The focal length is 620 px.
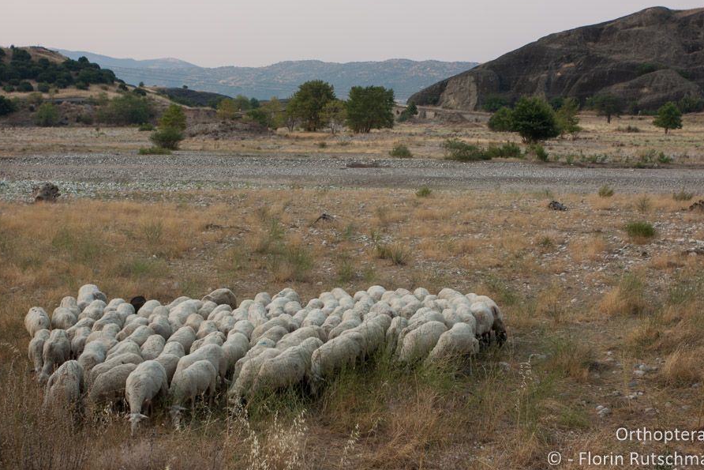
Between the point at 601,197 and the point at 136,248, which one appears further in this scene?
the point at 601,197

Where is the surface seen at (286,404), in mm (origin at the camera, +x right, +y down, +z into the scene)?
(-596, 1525, 5649)

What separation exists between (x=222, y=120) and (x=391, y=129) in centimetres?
2147

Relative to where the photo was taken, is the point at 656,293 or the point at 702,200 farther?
the point at 702,200

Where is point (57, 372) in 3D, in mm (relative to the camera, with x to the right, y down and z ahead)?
(-2689, 1252, 5680)

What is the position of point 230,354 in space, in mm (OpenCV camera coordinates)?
(-1227, 1206, 6319)

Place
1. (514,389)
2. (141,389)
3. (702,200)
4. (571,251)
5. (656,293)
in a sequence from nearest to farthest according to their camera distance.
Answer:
1. (141,389)
2. (514,389)
3. (656,293)
4. (571,251)
5. (702,200)

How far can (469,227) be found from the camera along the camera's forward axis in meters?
14.8

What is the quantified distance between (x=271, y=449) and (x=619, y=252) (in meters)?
9.84

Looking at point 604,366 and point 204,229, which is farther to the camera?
point 204,229

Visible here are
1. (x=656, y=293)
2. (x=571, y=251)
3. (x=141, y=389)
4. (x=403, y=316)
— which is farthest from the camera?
(x=571, y=251)

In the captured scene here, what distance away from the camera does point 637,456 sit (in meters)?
5.15

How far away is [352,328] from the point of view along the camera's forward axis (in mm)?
6924

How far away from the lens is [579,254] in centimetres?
1196

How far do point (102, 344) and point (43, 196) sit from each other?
1315 centimetres

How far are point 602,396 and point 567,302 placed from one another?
3345mm

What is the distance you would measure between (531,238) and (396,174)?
1363 cm

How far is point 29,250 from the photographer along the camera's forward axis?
1173 cm

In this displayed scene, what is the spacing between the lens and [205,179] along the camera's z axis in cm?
2452

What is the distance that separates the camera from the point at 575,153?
121ft

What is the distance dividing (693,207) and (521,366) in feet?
41.1

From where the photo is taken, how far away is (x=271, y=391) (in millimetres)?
5631

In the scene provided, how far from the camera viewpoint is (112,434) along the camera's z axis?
16.5 feet
